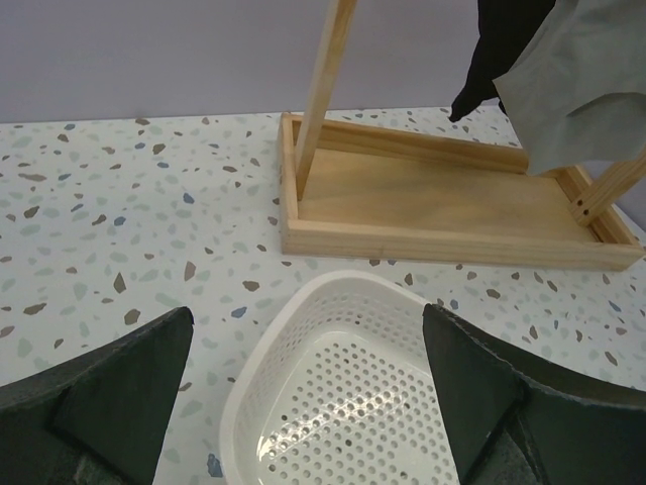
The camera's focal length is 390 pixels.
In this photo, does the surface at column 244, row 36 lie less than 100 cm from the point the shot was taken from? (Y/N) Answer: Y
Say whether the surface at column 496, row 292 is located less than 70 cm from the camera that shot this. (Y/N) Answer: Y
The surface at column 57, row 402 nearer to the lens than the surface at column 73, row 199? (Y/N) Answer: Y
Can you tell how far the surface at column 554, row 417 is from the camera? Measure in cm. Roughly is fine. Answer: 7 cm
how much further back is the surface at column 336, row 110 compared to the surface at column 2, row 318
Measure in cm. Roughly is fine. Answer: 37 cm
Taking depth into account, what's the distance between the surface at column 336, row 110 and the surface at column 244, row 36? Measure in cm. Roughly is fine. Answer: 23 cm
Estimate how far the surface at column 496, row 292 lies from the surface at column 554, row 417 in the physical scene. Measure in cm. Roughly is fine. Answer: 53 cm
